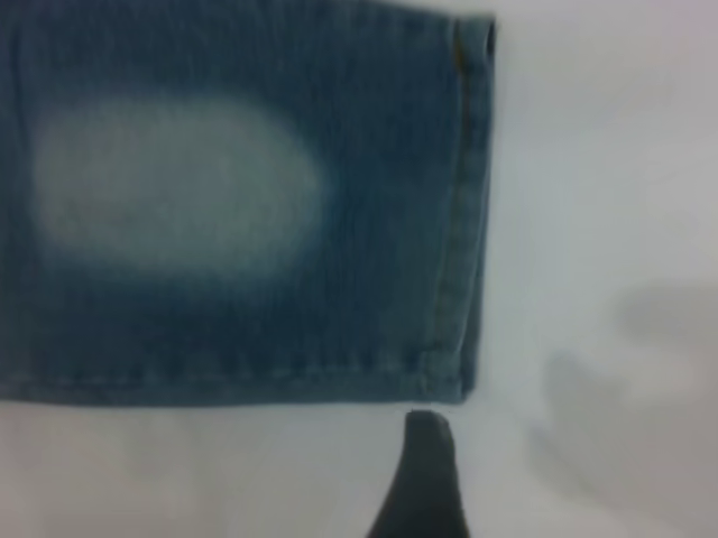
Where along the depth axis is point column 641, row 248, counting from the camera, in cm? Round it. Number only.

30

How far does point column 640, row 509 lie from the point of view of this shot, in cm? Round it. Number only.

29

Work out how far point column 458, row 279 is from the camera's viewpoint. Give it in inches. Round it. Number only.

12

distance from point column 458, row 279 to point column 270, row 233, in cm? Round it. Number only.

9

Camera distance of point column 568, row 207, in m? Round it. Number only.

0.30

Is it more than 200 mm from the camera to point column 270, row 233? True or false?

True.

